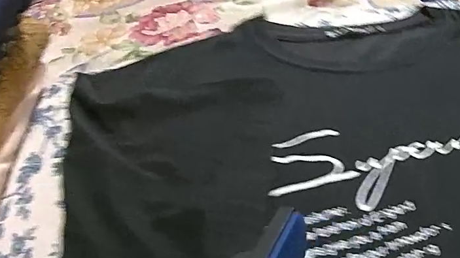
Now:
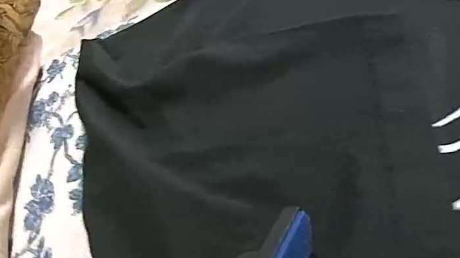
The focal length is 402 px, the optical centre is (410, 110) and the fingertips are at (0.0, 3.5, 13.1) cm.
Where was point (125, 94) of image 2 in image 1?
[101, 109]
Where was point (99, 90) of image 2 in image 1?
[83, 105]
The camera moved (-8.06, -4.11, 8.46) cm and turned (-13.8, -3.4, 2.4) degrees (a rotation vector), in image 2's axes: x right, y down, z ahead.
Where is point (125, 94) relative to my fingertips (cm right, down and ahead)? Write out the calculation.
Same point in image 1: (101, 109)
Lens distortion: too large to triangulate
Estimated depth ≈ 15.8 cm
Right of the camera ≈ -13.7 cm
Down from the camera ≈ -0.8 cm
From the fingertips = (right, down, depth) − fingertips = (-13.7, -0.8, 15.8) − (0.0, 3.5, 13.1) = (-13.7, -4.3, 2.7) cm
Is that point where the fingertips would close? no
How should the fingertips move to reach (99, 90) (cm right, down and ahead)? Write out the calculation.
Same point in image 1: (83, 105)
Lens distortion: too large to triangulate
Estimated depth ≈ 15.7 cm
Right of the camera ≈ -15.6 cm
Down from the camera ≈ -1.0 cm
From the fingertips = (right, down, depth) − fingertips = (-15.6, -1.0, 15.7) − (0.0, 3.5, 13.1) = (-15.6, -4.5, 2.6) cm
Is that point where the fingertips would close? no
